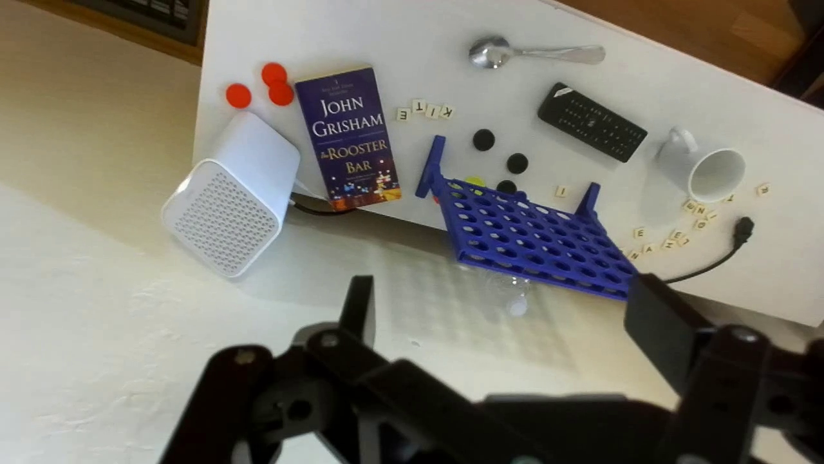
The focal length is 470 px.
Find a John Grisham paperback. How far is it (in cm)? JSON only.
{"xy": [349, 138], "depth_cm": 65.2}
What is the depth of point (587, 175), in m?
0.743
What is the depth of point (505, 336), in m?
0.683
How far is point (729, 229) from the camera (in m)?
0.822
